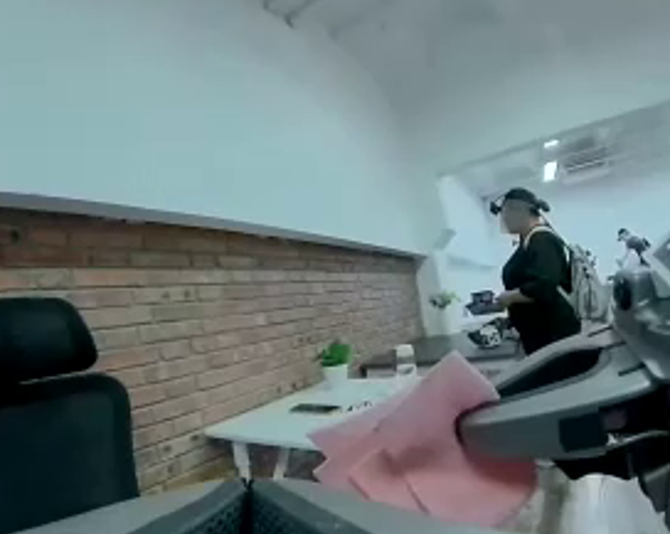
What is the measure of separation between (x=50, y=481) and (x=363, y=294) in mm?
2124

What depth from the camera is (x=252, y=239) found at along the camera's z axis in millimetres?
1621

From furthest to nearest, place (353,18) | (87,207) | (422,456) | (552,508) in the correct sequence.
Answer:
1. (353,18)
2. (552,508)
3. (87,207)
4. (422,456)

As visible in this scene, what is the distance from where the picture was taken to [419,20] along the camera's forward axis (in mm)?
3275

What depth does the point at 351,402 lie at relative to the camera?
1.361 meters

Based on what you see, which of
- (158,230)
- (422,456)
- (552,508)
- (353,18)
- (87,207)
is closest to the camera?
(422,456)

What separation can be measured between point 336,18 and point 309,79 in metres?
1.262

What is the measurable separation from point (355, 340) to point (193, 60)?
68.44 inches

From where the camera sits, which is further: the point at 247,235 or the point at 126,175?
the point at 247,235

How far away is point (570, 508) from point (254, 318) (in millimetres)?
1810

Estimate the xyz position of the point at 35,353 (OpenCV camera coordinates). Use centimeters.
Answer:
(-60.8, 17.3, 58.9)

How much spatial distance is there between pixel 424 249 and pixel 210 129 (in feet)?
8.475

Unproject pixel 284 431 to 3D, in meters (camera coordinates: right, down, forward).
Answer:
(-0.145, 0.521, 1.093)

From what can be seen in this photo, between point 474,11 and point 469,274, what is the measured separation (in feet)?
9.086

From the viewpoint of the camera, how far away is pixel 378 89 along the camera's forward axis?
3.687 metres

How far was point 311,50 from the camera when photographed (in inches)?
98.33

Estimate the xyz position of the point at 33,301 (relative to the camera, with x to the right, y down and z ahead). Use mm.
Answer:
(-645, 66, 630)

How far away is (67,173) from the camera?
0.780 metres

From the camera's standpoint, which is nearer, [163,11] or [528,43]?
[163,11]

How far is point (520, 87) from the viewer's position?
3304 millimetres

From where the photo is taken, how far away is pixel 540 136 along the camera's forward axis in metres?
3.279

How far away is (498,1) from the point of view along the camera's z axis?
10.207ft

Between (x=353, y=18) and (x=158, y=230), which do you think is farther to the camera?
(x=353, y=18)
